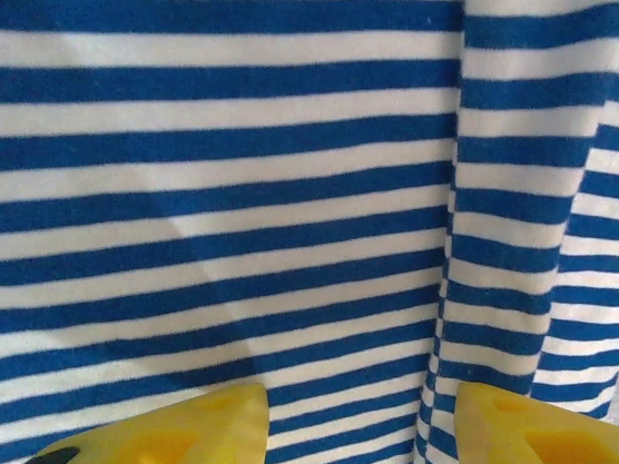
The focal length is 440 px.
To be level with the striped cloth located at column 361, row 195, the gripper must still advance 6 millimeters.
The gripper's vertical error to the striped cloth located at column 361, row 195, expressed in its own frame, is 46 millimeters up.
